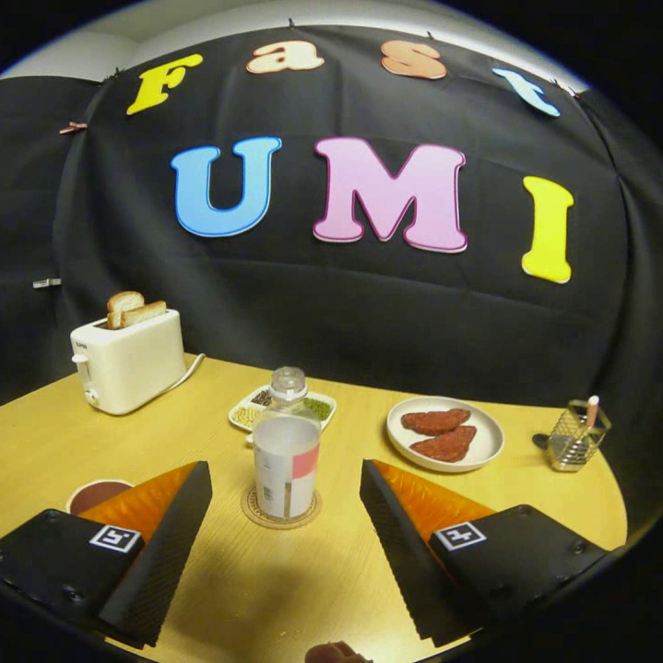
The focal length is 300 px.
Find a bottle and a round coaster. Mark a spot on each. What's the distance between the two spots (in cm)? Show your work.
Bottle: at (286, 452), depth: about 22.5 cm
Round coaster: at (283, 523), depth: about 25.9 cm
Gap across the image: about 11.3 cm
Depth gap = 25.9 - 22.5 = 3.4 cm
Straight-line distance = sqrt(gap across the image^2 + depth gap^2) = sqrt(11.3^2 + 3.4^2) = 11.8 cm
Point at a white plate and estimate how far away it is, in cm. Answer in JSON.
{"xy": [483, 443], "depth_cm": 37.7}
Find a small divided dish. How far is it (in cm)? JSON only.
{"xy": [246, 409], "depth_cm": 49.6}
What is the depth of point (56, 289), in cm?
87.6
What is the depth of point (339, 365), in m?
0.72
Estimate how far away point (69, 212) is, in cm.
79.4
